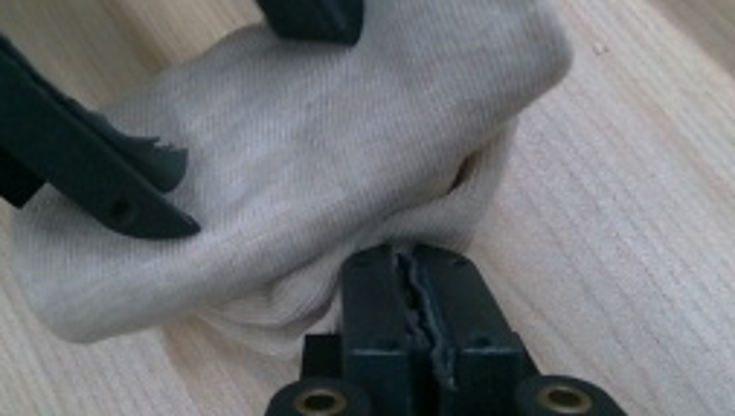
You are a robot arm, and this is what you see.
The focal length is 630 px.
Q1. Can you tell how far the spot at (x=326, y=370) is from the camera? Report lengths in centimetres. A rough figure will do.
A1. 8 centimetres.

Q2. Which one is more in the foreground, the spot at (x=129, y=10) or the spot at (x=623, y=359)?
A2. The spot at (x=623, y=359).

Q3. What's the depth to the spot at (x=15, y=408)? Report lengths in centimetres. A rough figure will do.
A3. 11 centimetres.

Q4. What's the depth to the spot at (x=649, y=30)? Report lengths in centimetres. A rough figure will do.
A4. 13 centimetres.

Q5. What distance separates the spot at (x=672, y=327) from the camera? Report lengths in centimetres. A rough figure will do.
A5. 11 centimetres.

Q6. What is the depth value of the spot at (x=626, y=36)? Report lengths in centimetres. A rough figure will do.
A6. 13 centimetres.

